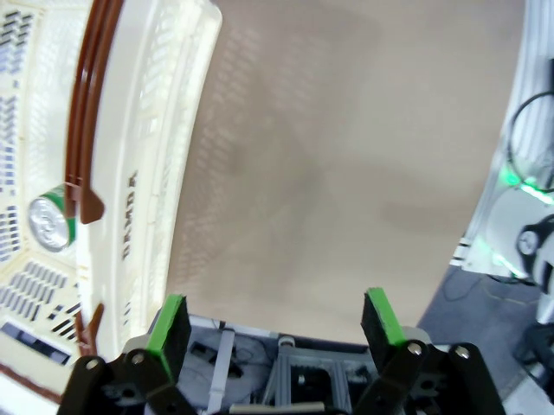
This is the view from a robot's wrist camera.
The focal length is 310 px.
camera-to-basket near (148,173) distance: 229 millimetres
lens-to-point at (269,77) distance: 295 millimetres
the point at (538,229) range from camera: 359 millimetres
